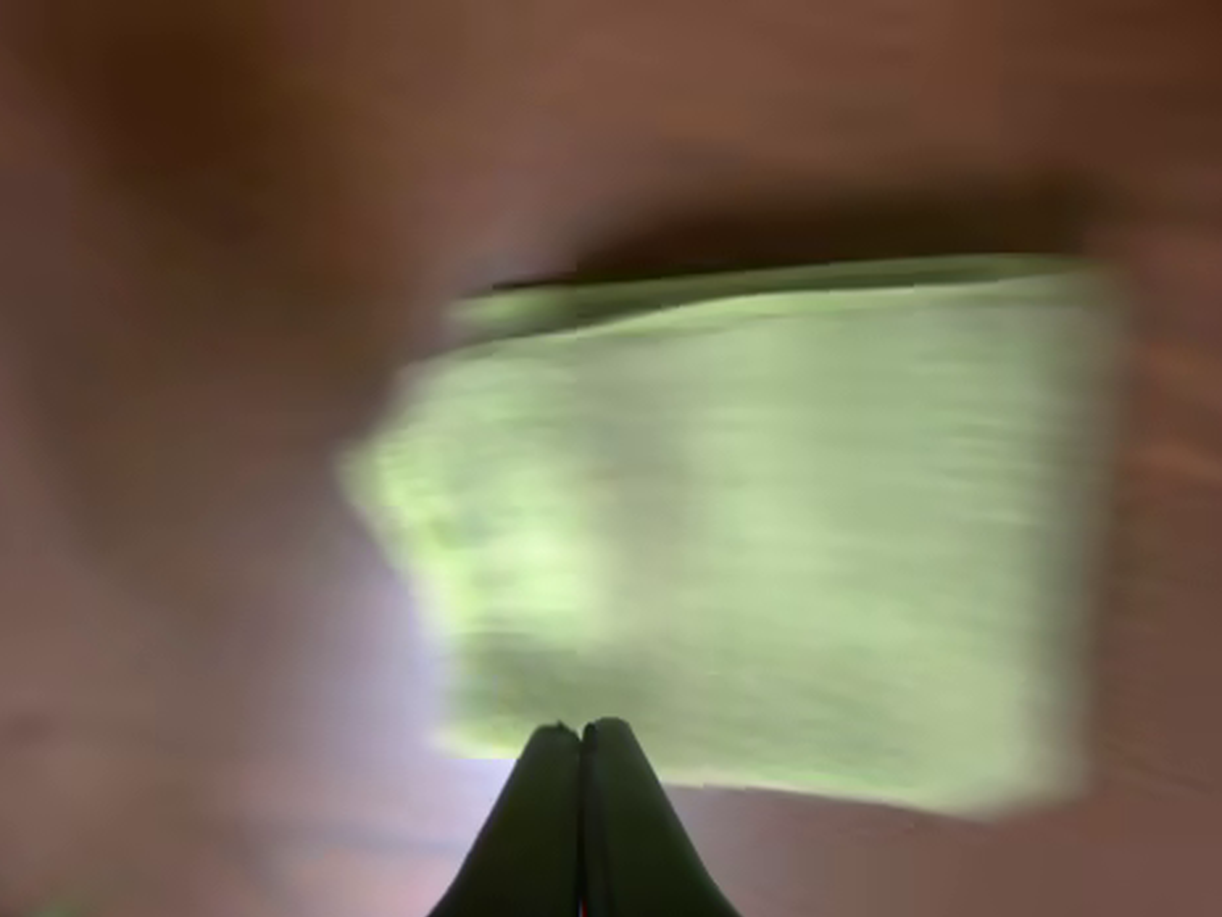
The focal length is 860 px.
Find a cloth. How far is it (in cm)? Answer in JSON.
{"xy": [730, 486], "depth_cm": 22.8}
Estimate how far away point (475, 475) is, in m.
0.246
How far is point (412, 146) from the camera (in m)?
0.223
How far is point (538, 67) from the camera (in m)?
0.209
